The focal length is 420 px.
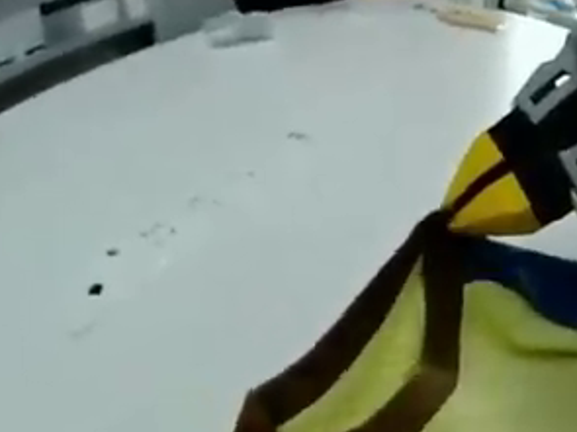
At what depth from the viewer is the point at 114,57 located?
7.423 feet

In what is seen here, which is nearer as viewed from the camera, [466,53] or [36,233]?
[36,233]

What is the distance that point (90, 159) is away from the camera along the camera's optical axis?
381mm

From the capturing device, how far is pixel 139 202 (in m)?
0.304

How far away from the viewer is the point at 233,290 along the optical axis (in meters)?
0.223

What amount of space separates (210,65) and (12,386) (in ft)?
1.876

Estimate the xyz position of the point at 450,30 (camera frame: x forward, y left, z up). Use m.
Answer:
(0.882, -0.399, 0.456)

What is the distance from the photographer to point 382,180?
1.021 ft

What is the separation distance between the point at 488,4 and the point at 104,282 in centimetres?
197.0

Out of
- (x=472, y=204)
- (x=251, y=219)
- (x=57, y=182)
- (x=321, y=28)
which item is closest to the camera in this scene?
(x=472, y=204)

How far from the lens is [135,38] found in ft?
7.608

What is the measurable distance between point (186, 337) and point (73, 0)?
2665mm

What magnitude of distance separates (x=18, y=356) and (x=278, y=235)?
0.568ft

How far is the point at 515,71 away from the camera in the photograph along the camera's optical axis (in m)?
0.610

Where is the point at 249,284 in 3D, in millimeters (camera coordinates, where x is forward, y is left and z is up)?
(227, 22, -38)

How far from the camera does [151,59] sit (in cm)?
74.2

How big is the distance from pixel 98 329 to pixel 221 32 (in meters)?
0.732

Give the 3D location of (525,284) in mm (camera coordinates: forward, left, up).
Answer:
(184, -121, -29)

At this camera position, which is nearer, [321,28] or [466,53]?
[466,53]

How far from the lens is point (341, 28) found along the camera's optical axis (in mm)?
857

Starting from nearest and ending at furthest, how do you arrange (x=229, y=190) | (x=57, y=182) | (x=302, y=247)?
(x=302, y=247) → (x=229, y=190) → (x=57, y=182)

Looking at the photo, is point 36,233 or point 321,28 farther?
point 321,28

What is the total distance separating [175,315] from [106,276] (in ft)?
0.201
